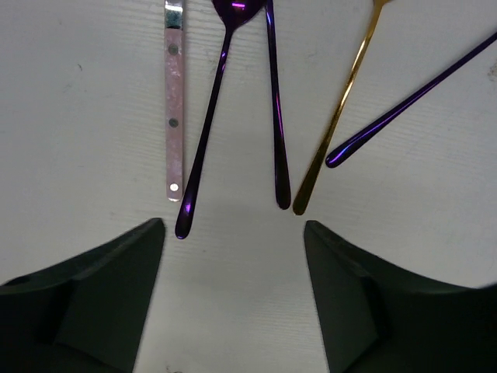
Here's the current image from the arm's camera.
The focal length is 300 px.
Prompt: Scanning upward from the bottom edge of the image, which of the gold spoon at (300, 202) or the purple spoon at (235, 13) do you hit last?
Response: The purple spoon.

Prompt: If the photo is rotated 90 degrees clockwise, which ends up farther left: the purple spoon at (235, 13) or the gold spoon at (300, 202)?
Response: The gold spoon.

